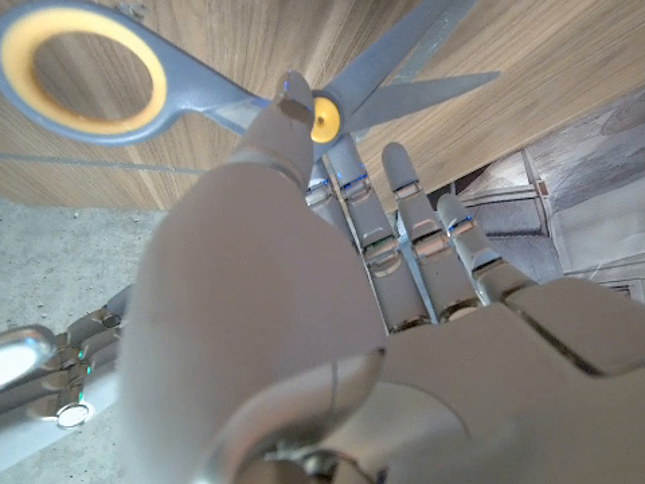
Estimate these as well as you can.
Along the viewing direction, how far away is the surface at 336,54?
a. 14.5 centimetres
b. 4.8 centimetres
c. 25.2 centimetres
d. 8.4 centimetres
c. 25.2 centimetres
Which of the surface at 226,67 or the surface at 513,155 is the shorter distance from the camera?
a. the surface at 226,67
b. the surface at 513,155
a. the surface at 226,67
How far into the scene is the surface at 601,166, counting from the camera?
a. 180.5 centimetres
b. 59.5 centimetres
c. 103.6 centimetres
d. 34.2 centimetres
d. 34.2 centimetres
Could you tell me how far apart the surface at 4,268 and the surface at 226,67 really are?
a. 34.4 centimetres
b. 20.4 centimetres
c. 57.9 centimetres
c. 57.9 centimetres
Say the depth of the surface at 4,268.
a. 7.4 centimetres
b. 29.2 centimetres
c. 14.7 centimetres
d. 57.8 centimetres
d. 57.8 centimetres
